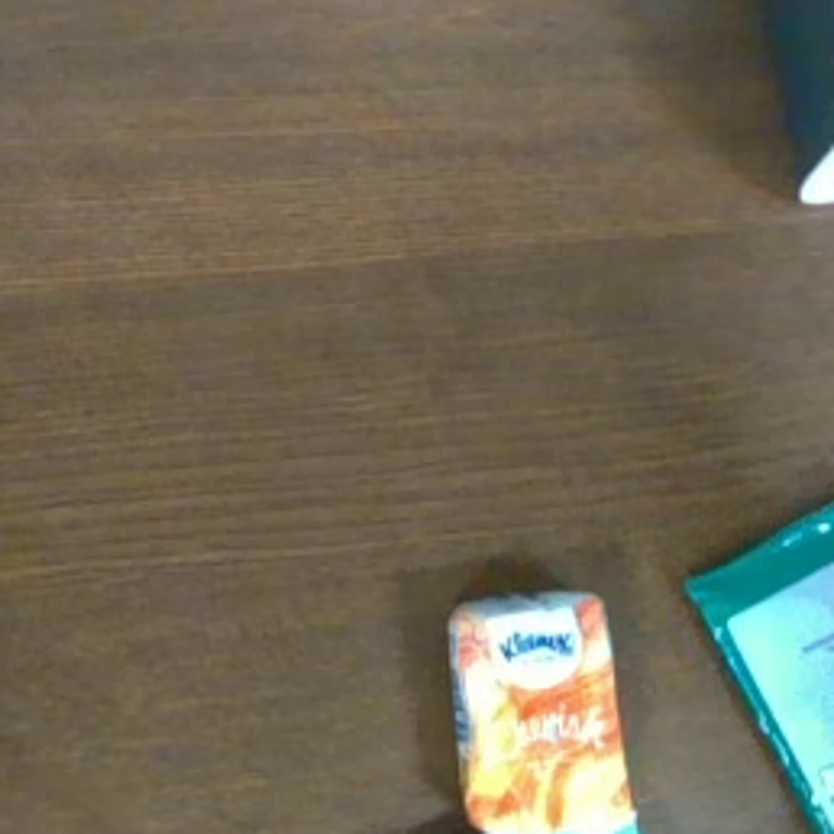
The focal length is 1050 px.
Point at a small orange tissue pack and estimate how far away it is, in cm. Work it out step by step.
Position in the image: (531, 654)
Endpoints: (458, 728), (615, 708)
Apparent size = √((615 − 458)² + (728 − 708)²) = 158 px
Actual size ≈ 5.2 cm
Depth = focal length × actual size ÷ apparent size = 1050 × 5.2 ÷ 158 = 34.6 cm
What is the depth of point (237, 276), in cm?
37.6
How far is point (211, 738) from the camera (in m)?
0.36
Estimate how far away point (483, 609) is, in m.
0.35
